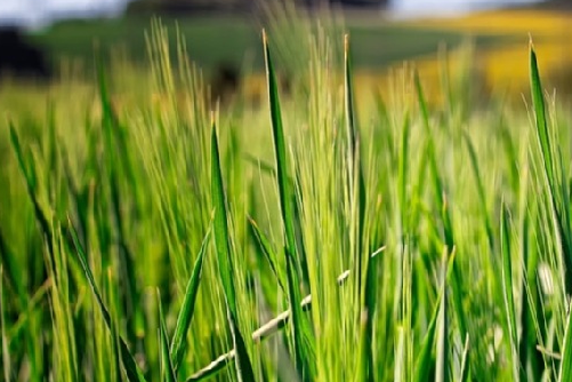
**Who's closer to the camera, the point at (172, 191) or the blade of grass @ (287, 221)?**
Looks like the blade of grass @ (287, 221).

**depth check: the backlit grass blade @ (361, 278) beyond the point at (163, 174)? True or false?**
False

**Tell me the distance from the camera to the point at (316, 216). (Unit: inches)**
Around 25.8 in.

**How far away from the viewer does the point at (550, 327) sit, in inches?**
Around 28.0 in.

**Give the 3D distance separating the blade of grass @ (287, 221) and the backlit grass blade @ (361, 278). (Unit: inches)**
approx 2.0 in

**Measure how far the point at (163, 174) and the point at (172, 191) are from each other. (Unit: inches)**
It's about 0.5 in.

